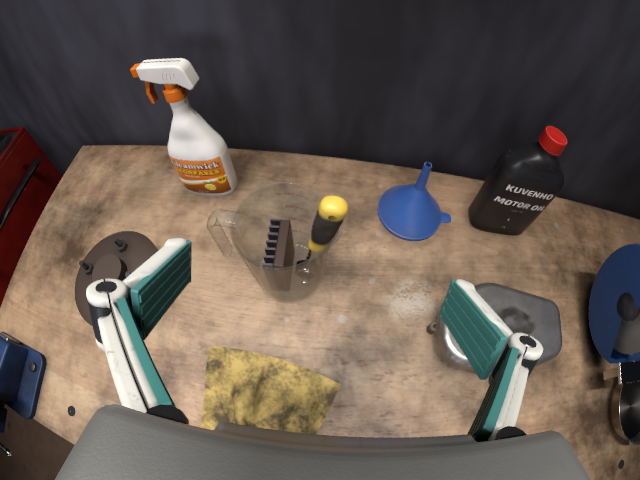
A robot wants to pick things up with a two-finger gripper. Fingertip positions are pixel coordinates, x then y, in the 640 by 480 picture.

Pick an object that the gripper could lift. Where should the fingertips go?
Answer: [[393, 172], [448, 195]]

